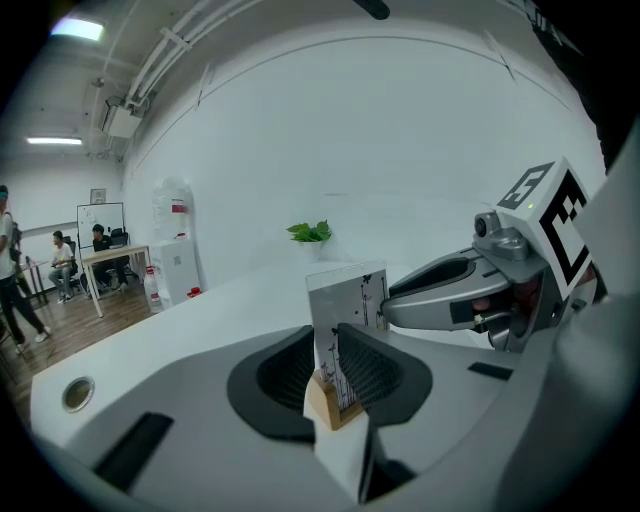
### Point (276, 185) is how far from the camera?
approx. 69.9 cm

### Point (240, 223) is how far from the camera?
approx. 79.5 cm

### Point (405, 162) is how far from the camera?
approx. 53.7 cm

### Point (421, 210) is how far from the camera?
approx. 56.1 cm

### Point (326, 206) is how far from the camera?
approx. 66.0 cm

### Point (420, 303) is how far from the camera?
approx. 9.4 cm

